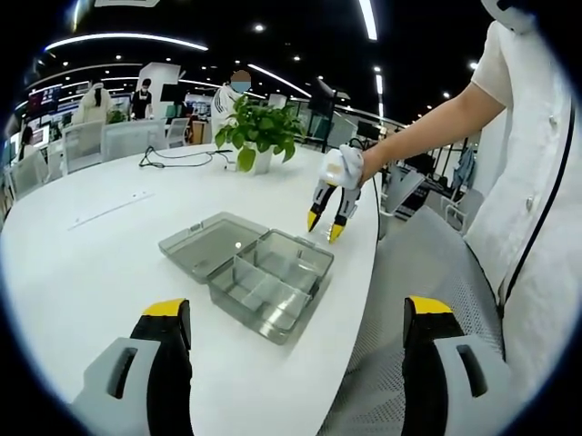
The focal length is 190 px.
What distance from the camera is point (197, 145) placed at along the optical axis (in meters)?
1.116

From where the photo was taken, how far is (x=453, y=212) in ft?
6.085

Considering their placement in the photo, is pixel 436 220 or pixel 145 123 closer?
pixel 436 220

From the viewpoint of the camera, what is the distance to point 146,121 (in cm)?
79.6

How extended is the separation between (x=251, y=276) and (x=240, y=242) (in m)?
0.083

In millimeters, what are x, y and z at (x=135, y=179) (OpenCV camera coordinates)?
(-552, -130, 487)

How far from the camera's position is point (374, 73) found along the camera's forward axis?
3.151 metres

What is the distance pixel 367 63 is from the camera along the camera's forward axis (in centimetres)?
285.8

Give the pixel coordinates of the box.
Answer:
(269,282)

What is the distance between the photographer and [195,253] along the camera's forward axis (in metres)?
0.257

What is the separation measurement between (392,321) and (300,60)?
5006mm

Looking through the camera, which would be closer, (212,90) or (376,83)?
(376,83)

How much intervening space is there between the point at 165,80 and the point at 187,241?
5.616 m

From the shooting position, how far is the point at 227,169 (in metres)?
0.742

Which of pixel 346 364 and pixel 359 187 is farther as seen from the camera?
pixel 359 187

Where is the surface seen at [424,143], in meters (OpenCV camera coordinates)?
(0.263, -0.150, 0.303)

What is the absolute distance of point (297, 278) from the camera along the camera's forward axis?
0.299 m

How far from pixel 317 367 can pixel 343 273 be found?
18.8 centimetres
